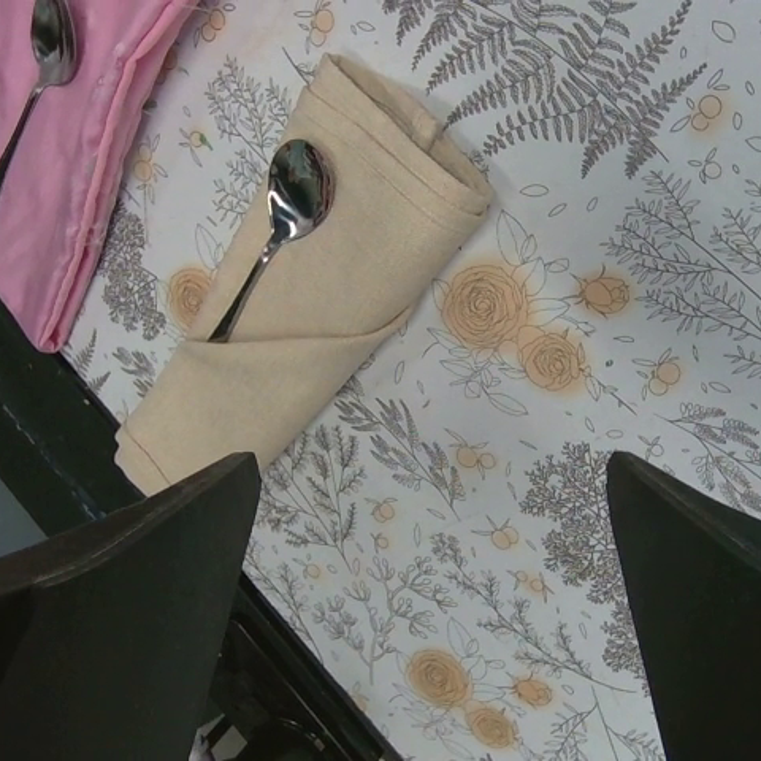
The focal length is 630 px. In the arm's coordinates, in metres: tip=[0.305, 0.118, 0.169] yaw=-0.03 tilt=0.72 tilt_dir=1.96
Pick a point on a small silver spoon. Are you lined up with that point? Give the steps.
Small silver spoon: pixel (286, 191)
Spot straight below the gripper: (547, 357)
Offset right in the picture ~ -0.117 m
Offset up in the picture ~ 0.076 m
Picture right, in the arm's axes = (cos(yaw), sin(yaw)) = (cos(-0.03), sin(-0.03)) = (1.000, -0.030)
Picture up, in the arm's axes = (-sin(yaw), cos(yaw)) = (0.030, 1.000)
Move = offset right * picture right + offset up * picture up = -0.117 * (1.000, -0.030) + 0.076 * (0.030, 1.000) = (-0.115, 0.080) m
New position = tip + move = (0.305, 0.118) + (-0.115, 0.080) = (0.190, 0.198) m
Distance to move = sqrt((-0.115)**2 + 0.080**2) = 0.140 m
Lined up (within 0.02 m)? 0.140 >= 0.02, so no
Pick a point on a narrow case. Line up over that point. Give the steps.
Narrow case: pixel (295, 317)
Spot straight below the gripper: (547, 357)
Offset right in the picture ~ -0.122 m
Offset up in the picture ~ 0.015 m
Picture right, in the arm's axes = (cos(yaw), sin(yaw)) = (cos(-0.03), sin(-0.03)) = (1.000, -0.030)
Picture up, in the arm's axes = (-sin(yaw), cos(yaw)) = (0.030, 1.000)
Move = offset right * picture right + offset up * picture up = -0.122 * (1.000, -0.030) + 0.015 * (0.030, 1.000) = (-0.122, 0.019) m
New position = tip + move = (0.305, 0.118) + (-0.122, 0.019) = (0.183, 0.137) m
Distance to move = sqrt((-0.122)**2 + 0.019**2) = 0.123 m
Lined up before the move (within 0.02 m)? 0.123 >= 0.02, so no
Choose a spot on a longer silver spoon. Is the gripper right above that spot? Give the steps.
Longer silver spoon: pixel (46, 64)
Spot straight below the gripper: (547, 357)
Offset right in the picture ~ -0.278 m
Offset up in the picture ~ 0.148 m
Picture right, in the arm's axes = (cos(yaw), sin(yaw)) = (cos(-0.03), sin(-0.03)) = (1.000, -0.030)
Picture up, in the arm's axes = (-sin(yaw), cos(yaw)) = (0.030, 1.000)
Move = offset right * picture right + offset up * picture up = -0.278 * (1.000, -0.030) + 0.148 * (0.030, 1.000) = (-0.274, 0.156) m
New position = tip + move = (0.305, 0.118) + (-0.274, 0.156) = (0.031, 0.274) m
Distance to move = sqrt((-0.274)**2 + 0.156**2) = 0.315 m
Lined up (within 0.02 m)? 0.315 >= 0.02, so no
